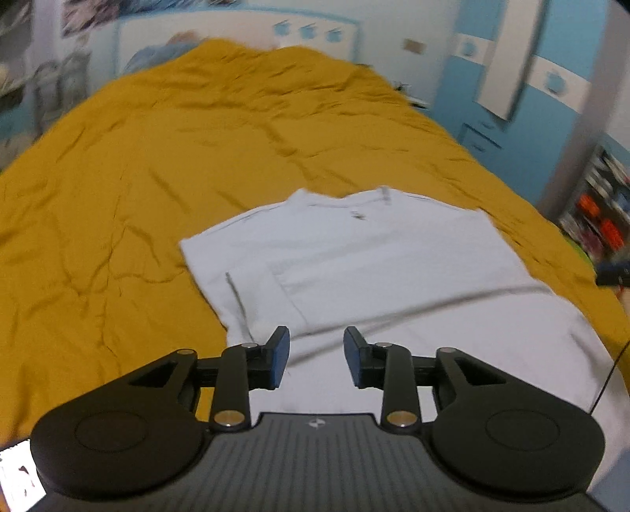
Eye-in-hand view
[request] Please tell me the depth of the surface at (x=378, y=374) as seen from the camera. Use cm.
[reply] 10.0 centimeters
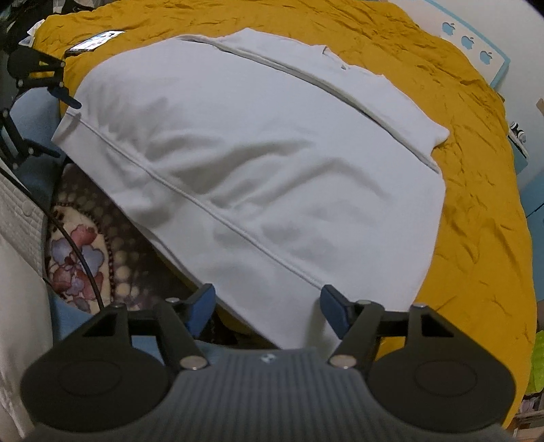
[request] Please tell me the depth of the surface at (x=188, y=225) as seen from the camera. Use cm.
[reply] 20.1 centimeters
